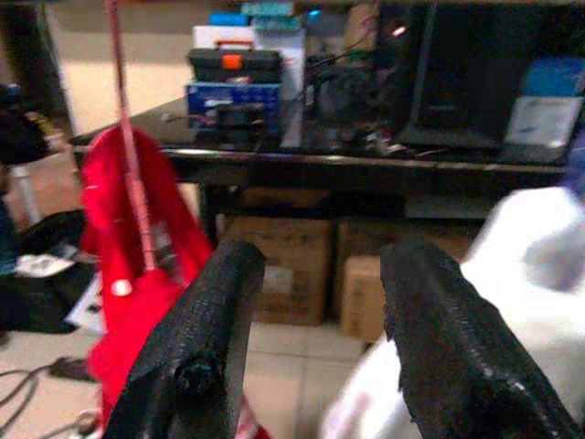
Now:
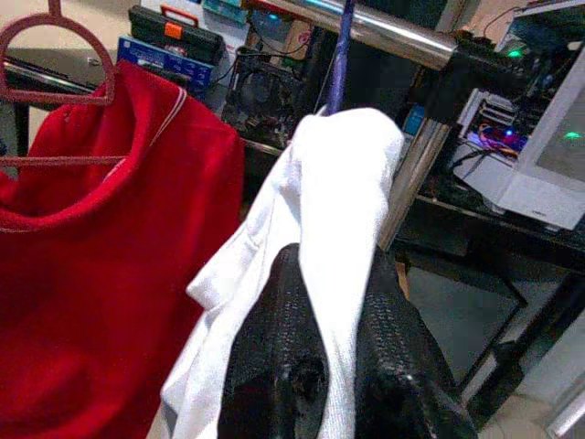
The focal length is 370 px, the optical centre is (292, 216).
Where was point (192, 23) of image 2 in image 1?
[247, 47]
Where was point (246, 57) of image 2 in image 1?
[317, 66]
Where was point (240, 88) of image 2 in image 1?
[317, 99]
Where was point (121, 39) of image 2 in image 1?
[186, 87]
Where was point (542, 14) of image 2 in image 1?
out of view
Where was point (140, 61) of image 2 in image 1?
[209, 103]
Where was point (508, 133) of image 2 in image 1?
out of view
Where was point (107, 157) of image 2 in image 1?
hidden
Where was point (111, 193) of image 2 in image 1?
hidden
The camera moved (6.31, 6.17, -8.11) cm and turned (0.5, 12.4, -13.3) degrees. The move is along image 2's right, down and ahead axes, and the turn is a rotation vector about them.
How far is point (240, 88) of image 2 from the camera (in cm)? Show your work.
In image 1: (317, 99)
Lens distortion: small
Without the rotation = (317, 99) rotated by (-0.5, -12.4, 13.3) degrees = (263, 102)
Disparity in x = 263 - 240 = 23 px
Pixels from centre = 263 - 292 = -29 px
Depth = (focal length * move right - pixels from centre * move ahead) / disparity = (370 * 6.31 - (-29) * (-8.11)) / 23 = (2334.7 - 235.19) / 23 = 2099.51 / 23 = 91.3 cm
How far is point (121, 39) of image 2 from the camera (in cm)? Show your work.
In image 1: (186, 87)
Lens distortion: small
Without the rotation = (186, 87) rotated by (-0.5, -12.4, 13.3) degrees = (130, 48)
Disparity in x = 130 - 121 = 9 px, too small to triangulate
Depth by eye ≈ 99.8 cm
